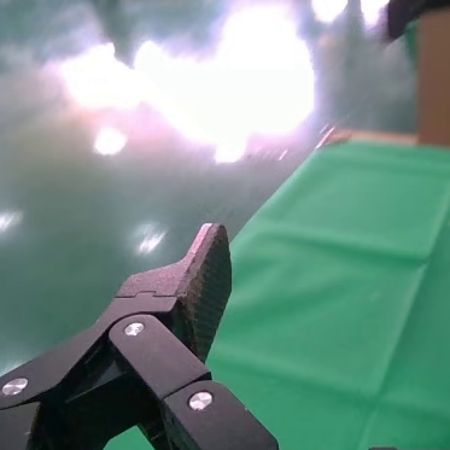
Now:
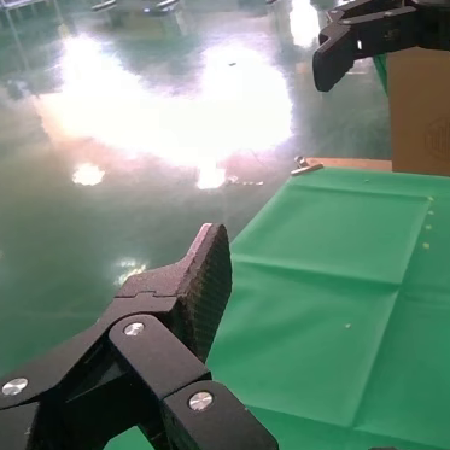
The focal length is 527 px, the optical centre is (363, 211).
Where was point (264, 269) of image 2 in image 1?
[288, 240]
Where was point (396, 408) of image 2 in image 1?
[421, 381]
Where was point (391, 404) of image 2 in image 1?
[416, 377]
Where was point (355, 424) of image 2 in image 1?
[381, 394]
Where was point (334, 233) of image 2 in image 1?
[360, 205]
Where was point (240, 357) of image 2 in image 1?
[263, 324]
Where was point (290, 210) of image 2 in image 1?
[315, 181]
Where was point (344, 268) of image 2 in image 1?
[370, 240]
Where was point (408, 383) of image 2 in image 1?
[433, 357]
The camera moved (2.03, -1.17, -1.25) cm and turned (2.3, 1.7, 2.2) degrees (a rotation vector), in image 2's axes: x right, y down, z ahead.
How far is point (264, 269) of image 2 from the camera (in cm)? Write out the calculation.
In image 1: (288, 240)
Lens distortion: small
Corrected for the turn = (288, 240) rotated by (-2.3, -1.7, -2.2) degrees = (273, 265)
Disparity in x = 273 − 264 = 9 px, too small to triangulate
Depth by eye ≈ 88.5 cm
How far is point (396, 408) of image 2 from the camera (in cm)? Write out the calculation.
In image 1: (421, 381)
Lens distortion: small
Corrected for the turn = (421, 381) rotated by (-2.3, -1.7, -2.2) degrees = (413, 402)
Disparity in x = 413 − 396 = 17 px
Pixels from centre = 413 − 363 = 50 px
Depth = (focal length × move right − pixels from centre × move ahead) / disparity = (527 × 2.03 − 50 × (-1.25)) / 17 = (1069.81 − (-62.5)) / 17 = 1132.31 / 17 = 66.6 cm
